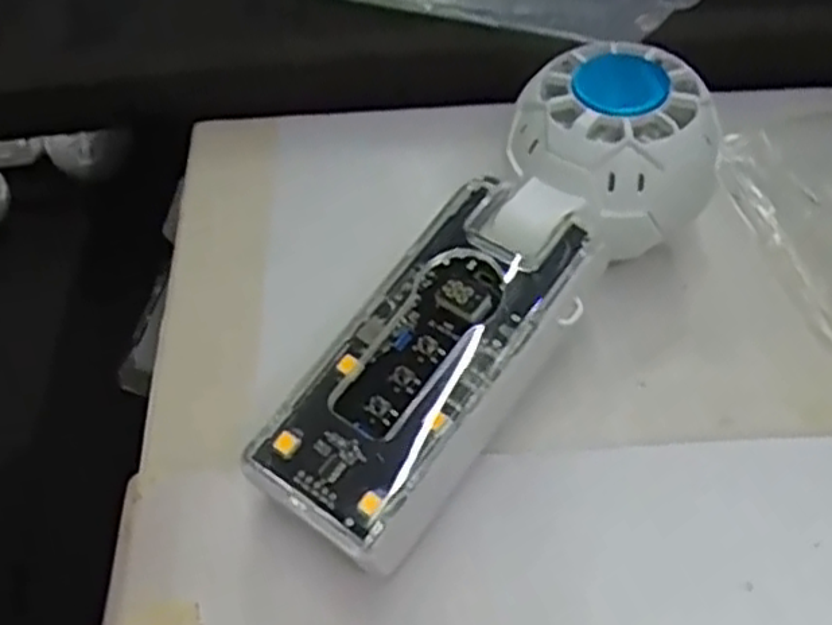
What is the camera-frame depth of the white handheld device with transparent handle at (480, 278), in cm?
24.3
